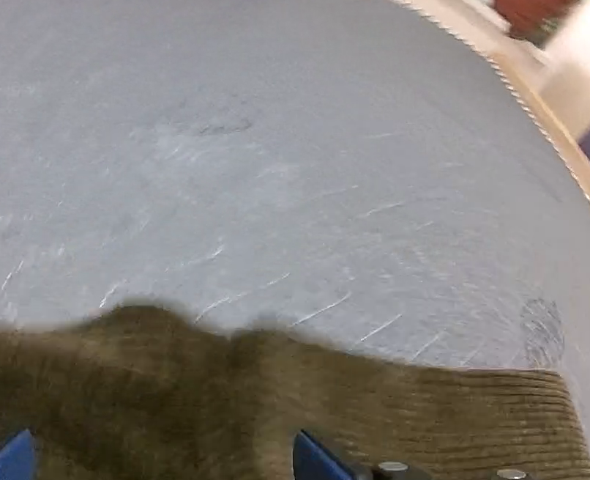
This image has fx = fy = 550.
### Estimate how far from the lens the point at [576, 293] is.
That's 68.8 cm.

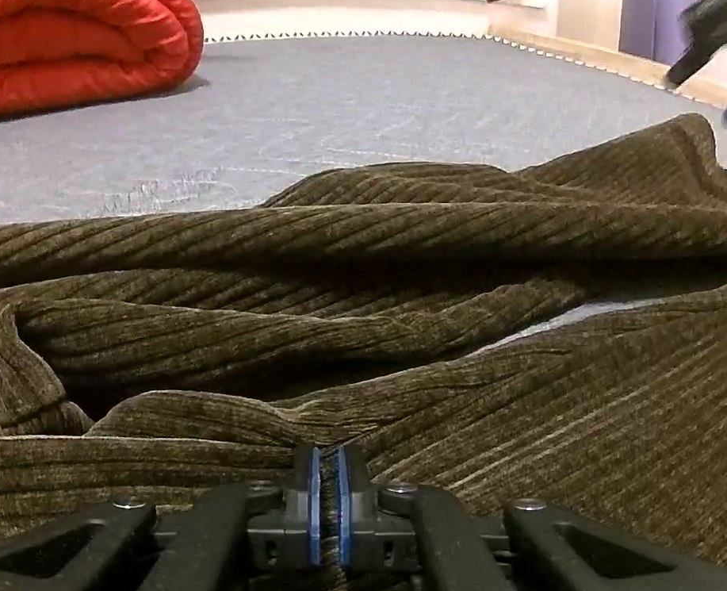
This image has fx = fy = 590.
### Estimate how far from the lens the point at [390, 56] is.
That's 104.1 cm.

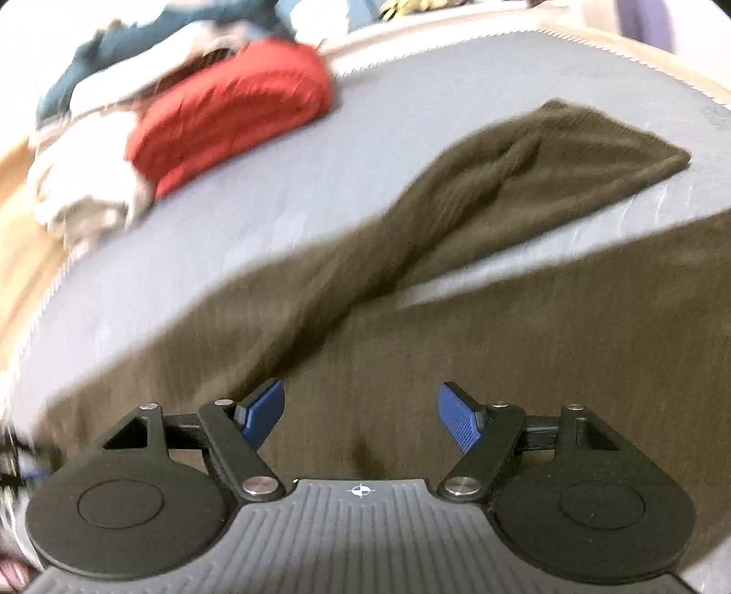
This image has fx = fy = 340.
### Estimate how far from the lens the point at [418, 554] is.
That's 4.0 cm.

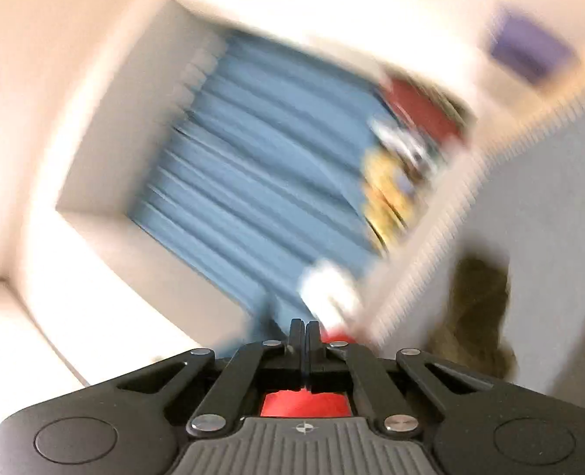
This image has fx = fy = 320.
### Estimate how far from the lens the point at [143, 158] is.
That's 216.6 cm.

